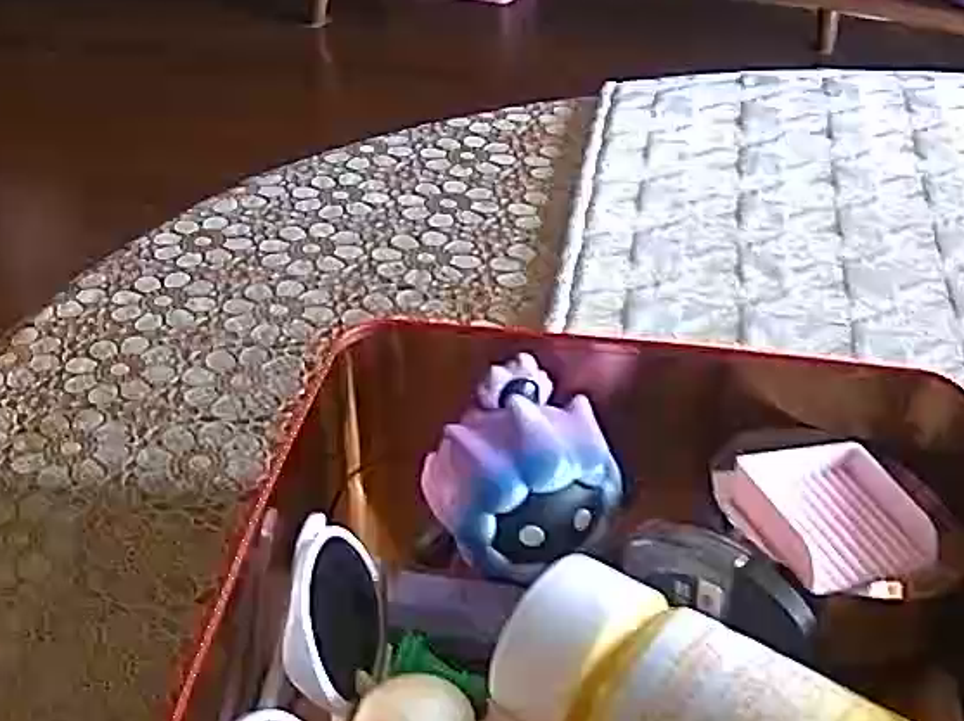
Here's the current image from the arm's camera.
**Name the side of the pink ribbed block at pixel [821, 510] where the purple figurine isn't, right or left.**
right

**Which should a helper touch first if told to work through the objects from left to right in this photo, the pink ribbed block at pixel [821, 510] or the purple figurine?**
the purple figurine

